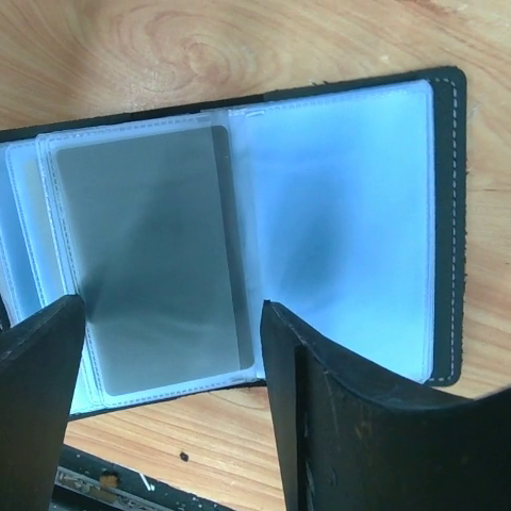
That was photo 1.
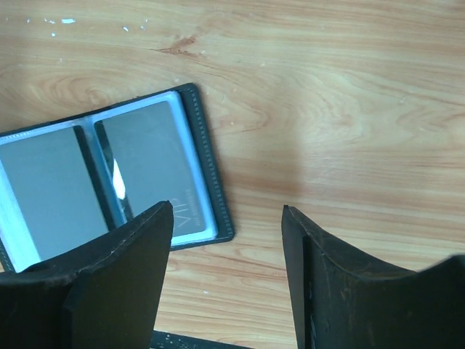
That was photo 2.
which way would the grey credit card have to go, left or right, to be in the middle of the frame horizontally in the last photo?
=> Right.
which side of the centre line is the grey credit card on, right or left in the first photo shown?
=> Left.
